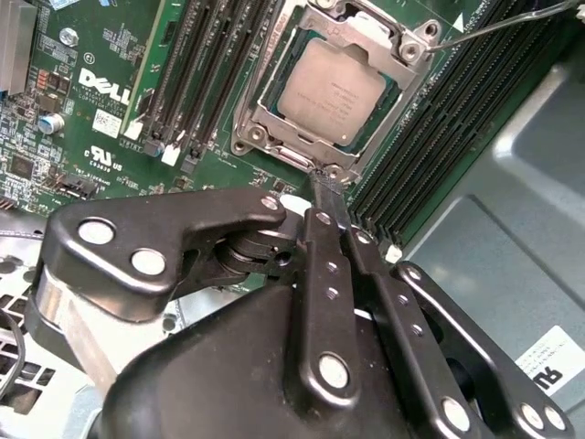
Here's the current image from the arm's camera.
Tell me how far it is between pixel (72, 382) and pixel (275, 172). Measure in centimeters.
17.1 centimeters
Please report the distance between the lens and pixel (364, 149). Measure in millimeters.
196 millimeters
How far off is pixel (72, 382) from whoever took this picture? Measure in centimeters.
21.0 centimeters
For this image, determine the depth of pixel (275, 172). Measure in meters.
0.203 meters
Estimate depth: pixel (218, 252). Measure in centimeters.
11.3 centimeters
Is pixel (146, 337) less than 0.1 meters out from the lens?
Yes
